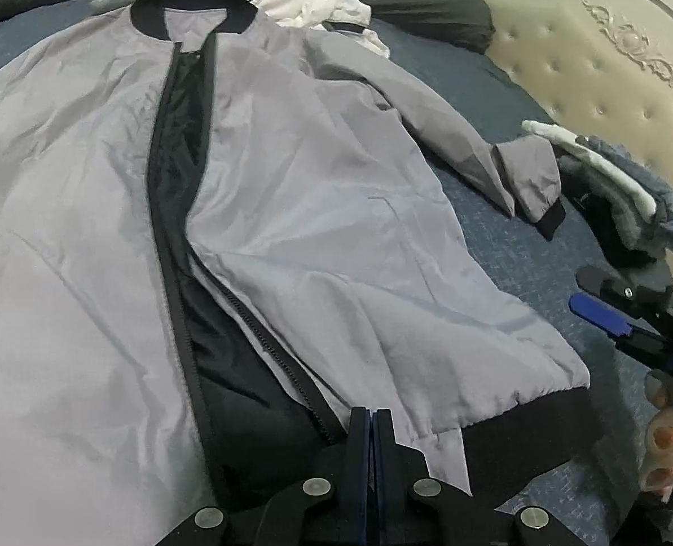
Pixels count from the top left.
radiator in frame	NO
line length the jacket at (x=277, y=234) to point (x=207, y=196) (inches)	2.2
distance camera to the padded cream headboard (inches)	24.8
